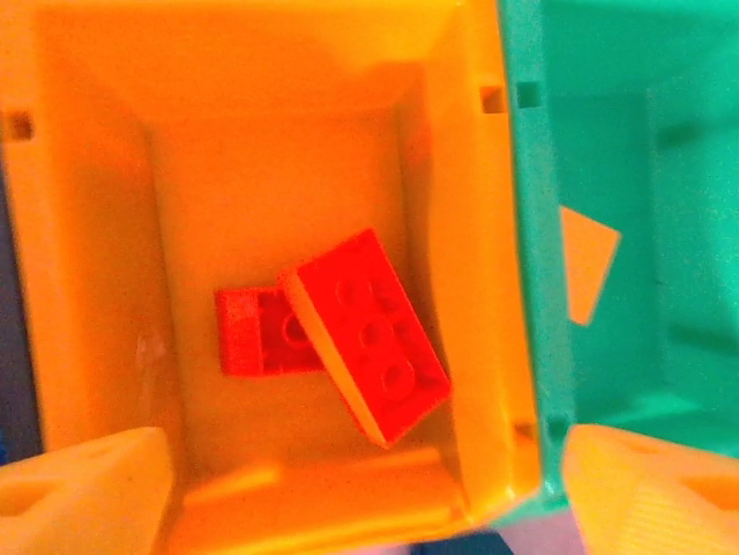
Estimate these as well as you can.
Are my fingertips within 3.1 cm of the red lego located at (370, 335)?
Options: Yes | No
No
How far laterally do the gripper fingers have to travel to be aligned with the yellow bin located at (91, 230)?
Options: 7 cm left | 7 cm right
7 cm left
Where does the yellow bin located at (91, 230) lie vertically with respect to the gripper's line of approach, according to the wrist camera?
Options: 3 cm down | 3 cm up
3 cm up
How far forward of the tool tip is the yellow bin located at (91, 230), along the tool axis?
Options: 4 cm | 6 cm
4 cm
